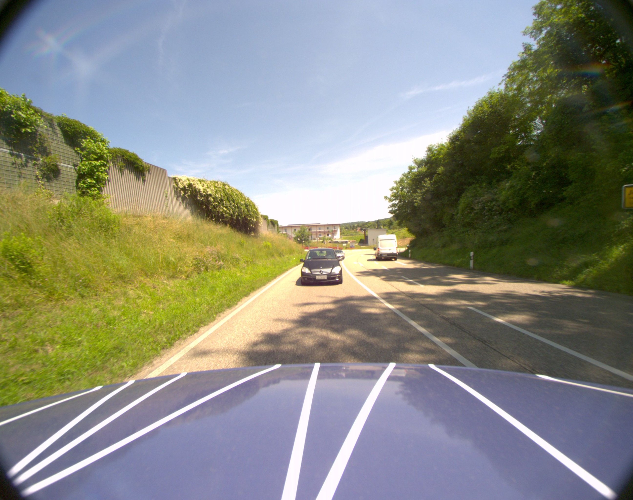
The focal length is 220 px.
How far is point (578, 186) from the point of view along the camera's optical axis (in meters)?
9.63

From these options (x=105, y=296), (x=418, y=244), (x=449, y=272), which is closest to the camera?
(x=105, y=296)

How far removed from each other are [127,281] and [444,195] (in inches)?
1154

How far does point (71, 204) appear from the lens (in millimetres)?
7407

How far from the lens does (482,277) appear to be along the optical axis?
1020cm

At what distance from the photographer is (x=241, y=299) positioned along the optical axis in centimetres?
716

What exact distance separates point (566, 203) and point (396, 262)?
11.1 m

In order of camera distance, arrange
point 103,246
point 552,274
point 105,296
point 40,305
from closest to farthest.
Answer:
point 40,305, point 105,296, point 103,246, point 552,274

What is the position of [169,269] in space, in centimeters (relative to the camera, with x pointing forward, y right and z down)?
(802, -536, 60)

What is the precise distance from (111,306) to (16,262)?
5.67 feet

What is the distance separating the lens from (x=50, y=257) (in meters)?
5.25

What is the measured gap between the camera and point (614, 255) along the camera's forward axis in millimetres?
7503

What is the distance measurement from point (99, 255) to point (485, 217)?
75.0ft

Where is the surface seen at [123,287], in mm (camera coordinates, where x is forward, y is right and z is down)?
(6153, -5363, 976)

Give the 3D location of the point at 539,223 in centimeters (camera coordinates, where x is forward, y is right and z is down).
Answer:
(1183, 1181, -152)

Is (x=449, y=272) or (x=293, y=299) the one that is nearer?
(x=293, y=299)

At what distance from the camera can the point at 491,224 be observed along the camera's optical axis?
16.6 metres

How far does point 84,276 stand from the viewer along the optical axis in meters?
5.17

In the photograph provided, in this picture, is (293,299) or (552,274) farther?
(552,274)

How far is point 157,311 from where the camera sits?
19.1ft

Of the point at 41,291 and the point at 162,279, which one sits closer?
the point at 41,291

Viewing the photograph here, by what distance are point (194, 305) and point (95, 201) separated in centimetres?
877

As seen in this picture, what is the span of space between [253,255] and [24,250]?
1251 centimetres
